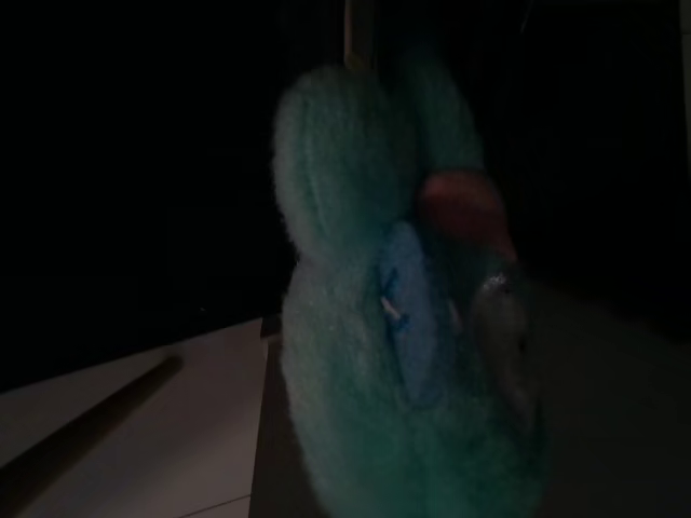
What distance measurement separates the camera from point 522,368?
3.64 inches

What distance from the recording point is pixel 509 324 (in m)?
0.091

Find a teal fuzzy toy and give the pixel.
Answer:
[367,355]
